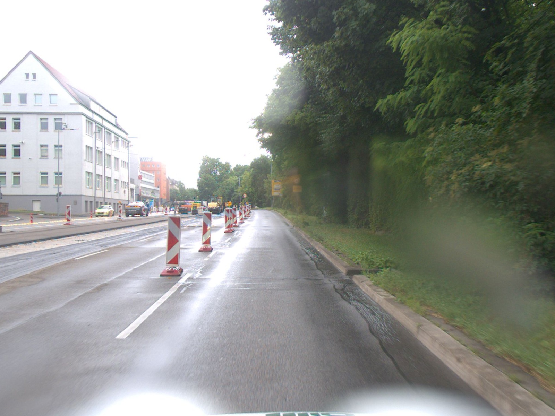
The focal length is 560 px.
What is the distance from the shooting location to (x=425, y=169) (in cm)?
1234

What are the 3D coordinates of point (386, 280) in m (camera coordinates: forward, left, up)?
(9.77, -1.91, -1.21)

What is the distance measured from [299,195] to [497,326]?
197 ft

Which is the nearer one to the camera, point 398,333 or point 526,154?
point 398,333

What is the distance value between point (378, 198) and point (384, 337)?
66.2 feet

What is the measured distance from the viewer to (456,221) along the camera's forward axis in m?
10.4

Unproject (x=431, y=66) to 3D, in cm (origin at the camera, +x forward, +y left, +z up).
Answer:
(1172, -323, 284)

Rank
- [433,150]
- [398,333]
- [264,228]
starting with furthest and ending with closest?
[264,228] → [433,150] → [398,333]

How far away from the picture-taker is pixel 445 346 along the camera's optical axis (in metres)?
5.75

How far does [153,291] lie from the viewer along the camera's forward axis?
33.5 feet

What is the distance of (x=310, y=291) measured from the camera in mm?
10062

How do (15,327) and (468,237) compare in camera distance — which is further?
(468,237)

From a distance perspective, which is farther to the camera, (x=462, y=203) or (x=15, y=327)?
(x=462, y=203)

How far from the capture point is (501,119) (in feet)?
30.5

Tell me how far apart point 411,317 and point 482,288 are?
1.74 meters

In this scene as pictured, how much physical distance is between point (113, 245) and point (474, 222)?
15.2 meters

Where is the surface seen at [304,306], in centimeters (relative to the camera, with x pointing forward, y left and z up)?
(870, -42, -145)

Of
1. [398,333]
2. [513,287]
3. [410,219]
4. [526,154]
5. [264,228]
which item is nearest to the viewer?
[398,333]

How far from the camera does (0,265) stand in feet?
46.1

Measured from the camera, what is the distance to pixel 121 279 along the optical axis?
11943 millimetres

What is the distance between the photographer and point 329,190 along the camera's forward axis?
34010mm

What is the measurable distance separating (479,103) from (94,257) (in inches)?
431

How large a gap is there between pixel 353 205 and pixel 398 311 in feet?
78.1
